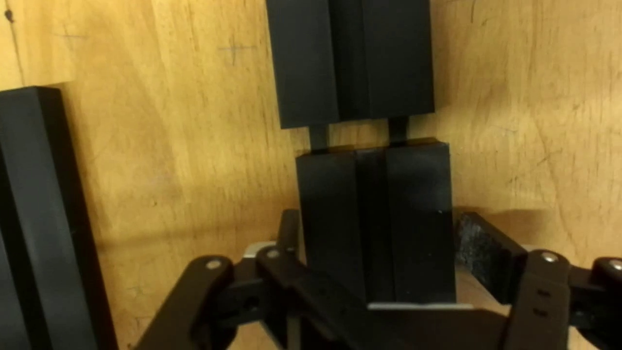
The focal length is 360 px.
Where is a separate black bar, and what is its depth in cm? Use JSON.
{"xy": [35, 140], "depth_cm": 16.9}
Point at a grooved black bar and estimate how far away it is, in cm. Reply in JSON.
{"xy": [299, 18], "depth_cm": 14.0}
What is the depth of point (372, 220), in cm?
15.5
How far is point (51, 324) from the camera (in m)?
0.185
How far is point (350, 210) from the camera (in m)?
0.148
